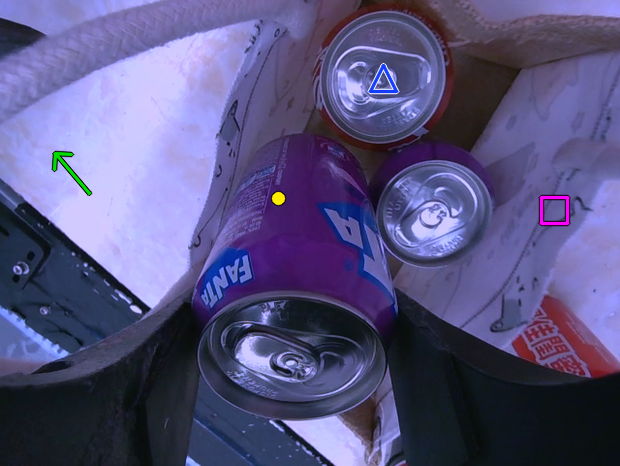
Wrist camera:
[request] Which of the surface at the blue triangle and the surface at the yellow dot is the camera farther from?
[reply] The surface at the blue triangle.
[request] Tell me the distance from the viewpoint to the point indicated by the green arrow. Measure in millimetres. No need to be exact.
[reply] 332 millimeters.
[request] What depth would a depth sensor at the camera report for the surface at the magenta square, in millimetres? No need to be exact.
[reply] 151 millimeters.
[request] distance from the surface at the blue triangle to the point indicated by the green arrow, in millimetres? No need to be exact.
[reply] 307 millimeters.
